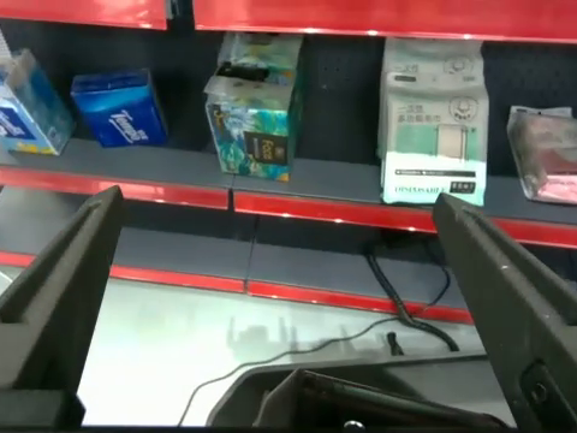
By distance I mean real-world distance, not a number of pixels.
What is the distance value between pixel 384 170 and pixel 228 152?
281 mm

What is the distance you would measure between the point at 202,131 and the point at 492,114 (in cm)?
59.9

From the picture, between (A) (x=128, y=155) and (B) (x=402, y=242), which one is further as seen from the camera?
(B) (x=402, y=242)

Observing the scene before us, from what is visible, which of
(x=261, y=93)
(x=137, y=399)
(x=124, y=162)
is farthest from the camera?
(x=137, y=399)

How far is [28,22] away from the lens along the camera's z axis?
0.80 m

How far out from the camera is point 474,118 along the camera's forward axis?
2.384 ft

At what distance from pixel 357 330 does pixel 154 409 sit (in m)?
0.61

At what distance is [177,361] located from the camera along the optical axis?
43.29 inches

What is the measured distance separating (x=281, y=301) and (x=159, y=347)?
1.249 feet

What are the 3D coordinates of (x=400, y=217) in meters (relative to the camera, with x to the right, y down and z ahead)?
(0.202, 0.002, 0.740)

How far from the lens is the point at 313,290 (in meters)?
1.07

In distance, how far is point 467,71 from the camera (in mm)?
753

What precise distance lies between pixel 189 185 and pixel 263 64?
0.26 meters

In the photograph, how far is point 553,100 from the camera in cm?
86.4

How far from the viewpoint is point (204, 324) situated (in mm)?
1138

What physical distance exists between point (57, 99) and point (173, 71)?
25.1 cm

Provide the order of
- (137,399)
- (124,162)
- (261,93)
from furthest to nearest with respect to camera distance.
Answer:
(137,399), (124,162), (261,93)

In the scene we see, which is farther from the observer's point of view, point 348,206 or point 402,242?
point 402,242

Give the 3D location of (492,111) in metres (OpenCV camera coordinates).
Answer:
(0.418, -0.216, 0.859)

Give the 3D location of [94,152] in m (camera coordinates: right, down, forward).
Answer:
(-0.408, -0.135, 0.801)

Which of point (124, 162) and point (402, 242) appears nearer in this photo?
point (124, 162)

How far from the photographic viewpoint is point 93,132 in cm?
75.9

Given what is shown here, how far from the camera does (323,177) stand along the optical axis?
76.9 cm
